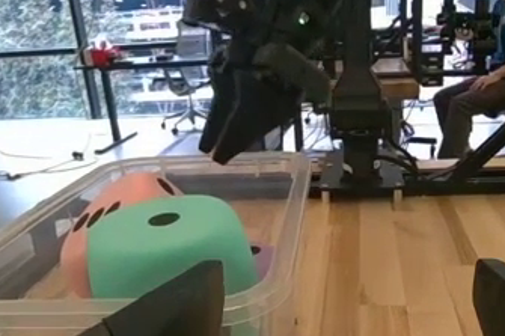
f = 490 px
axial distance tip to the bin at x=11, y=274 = 0.15 metres
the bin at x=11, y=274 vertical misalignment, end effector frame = down by 0.09 metres
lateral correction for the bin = left
